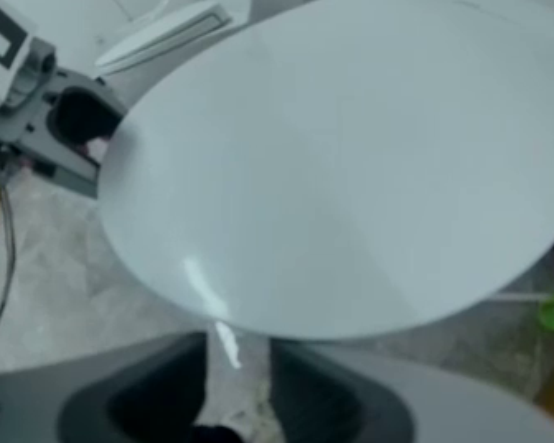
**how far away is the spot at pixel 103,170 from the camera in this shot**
~0.174 m

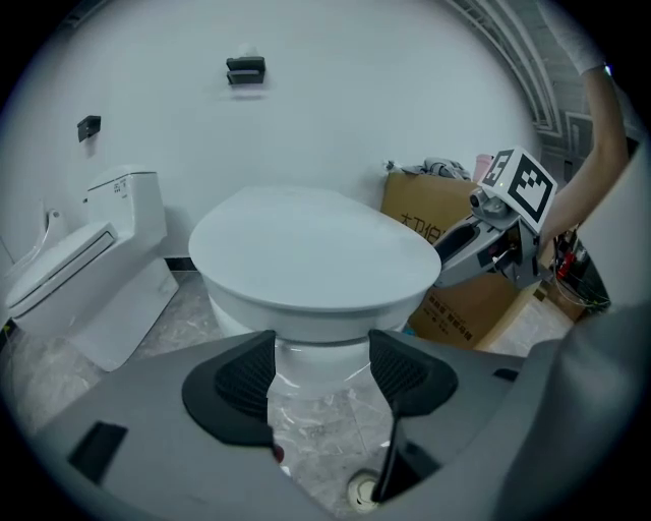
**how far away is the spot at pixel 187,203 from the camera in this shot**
~0.634 m

